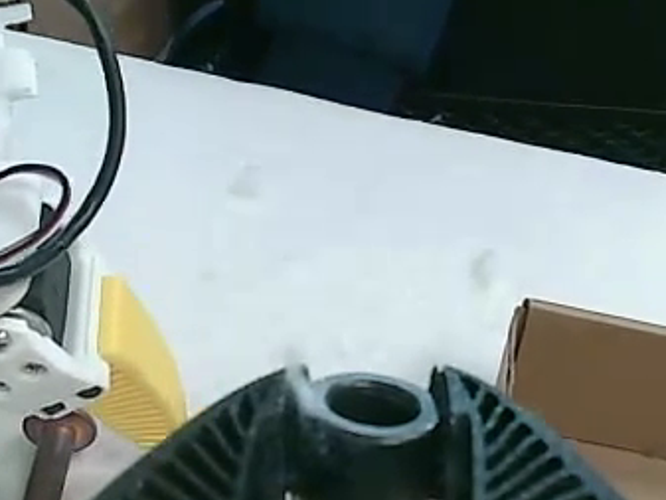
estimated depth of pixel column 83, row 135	429 mm
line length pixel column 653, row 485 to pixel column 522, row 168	193 mm
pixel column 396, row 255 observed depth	366 mm
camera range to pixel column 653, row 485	280 mm
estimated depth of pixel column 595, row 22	675 mm
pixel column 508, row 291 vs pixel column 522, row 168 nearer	pixel column 508, row 291
